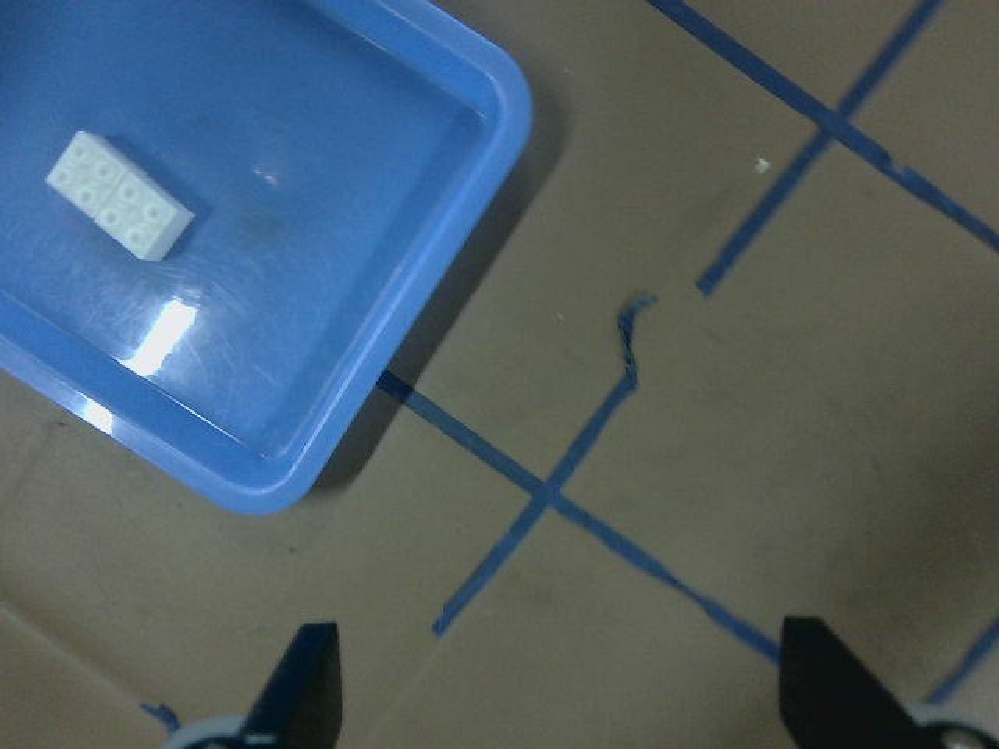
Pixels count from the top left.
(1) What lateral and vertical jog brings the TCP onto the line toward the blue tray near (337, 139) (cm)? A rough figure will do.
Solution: left by 10; up by 16
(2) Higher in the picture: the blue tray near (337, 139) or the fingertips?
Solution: the blue tray near (337, 139)
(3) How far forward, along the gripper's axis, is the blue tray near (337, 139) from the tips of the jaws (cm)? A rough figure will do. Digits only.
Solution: 23
